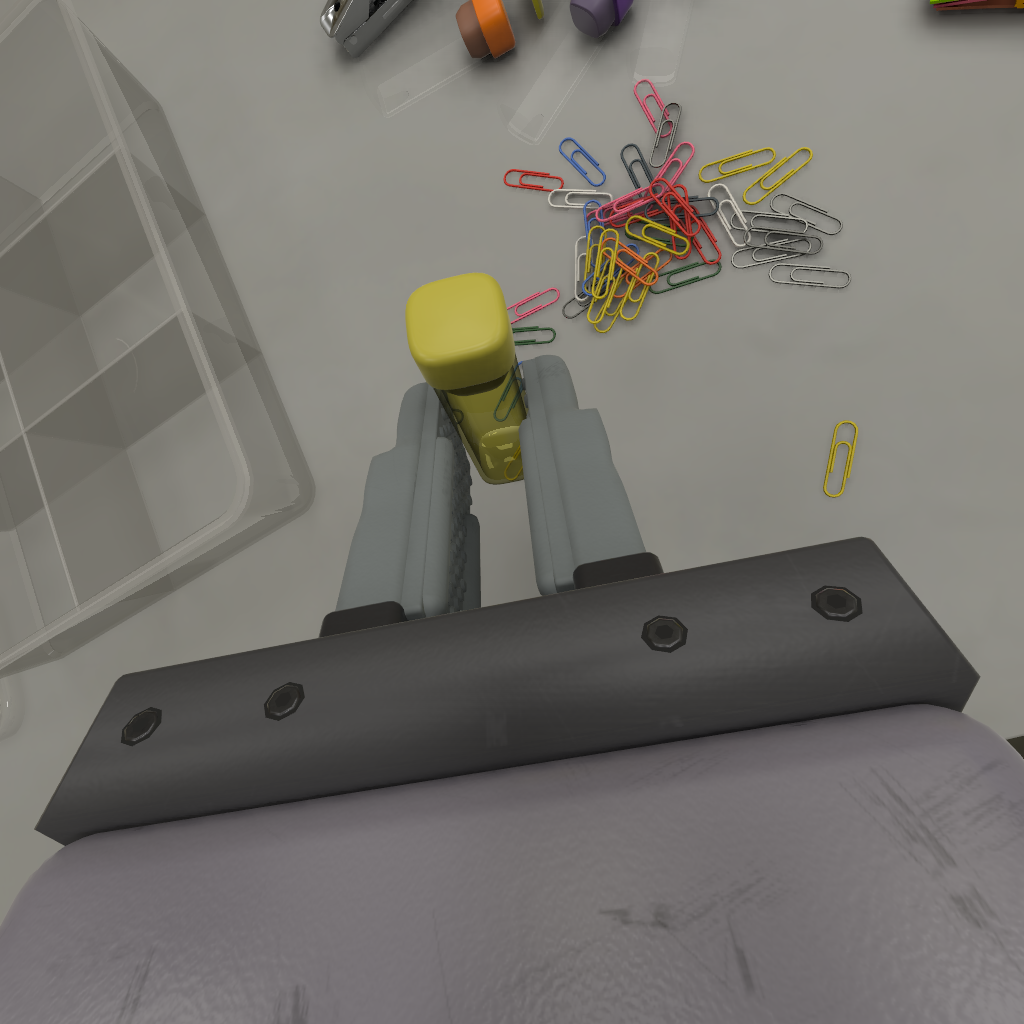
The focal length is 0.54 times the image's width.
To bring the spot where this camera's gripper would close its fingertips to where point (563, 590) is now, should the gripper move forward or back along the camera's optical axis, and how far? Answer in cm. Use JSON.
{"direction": "back", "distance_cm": 6.6}

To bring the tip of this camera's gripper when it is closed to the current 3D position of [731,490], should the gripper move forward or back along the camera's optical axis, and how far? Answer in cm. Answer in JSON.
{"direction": "forward", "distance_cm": 5.7}

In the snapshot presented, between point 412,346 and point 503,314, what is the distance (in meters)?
0.019

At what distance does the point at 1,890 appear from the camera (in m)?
0.314

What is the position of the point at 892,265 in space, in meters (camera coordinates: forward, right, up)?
(0.196, 0.129, 0.084)

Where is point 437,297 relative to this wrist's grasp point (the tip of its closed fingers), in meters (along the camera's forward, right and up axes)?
(-0.038, -0.010, 0.017)

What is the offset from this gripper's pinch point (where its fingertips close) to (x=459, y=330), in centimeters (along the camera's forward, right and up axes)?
(-4.1, -0.5, 1.0)

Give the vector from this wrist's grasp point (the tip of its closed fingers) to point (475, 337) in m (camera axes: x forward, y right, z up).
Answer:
(-0.043, -0.002, 0.008)

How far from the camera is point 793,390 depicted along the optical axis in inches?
8.02

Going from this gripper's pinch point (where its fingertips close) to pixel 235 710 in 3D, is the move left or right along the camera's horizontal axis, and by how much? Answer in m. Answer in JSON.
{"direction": "left", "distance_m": 0.027}

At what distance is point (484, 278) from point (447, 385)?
0.022 m

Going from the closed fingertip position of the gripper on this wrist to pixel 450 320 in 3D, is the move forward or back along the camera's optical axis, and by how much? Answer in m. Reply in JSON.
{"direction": "back", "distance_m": 0.040}

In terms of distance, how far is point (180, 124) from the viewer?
0.985 feet

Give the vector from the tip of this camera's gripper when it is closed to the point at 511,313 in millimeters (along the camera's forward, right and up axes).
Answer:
(87, 4, 57)

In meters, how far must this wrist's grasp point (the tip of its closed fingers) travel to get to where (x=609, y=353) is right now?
0.092

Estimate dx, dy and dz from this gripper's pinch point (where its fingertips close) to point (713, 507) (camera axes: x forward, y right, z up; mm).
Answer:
(59, 78, -23)

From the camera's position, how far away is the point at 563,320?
0.231 meters

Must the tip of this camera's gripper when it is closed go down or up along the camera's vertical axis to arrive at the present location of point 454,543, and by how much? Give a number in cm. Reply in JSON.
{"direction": "down", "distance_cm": 3.1}

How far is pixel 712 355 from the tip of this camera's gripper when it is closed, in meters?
0.105

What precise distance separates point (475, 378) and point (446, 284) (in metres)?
0.019
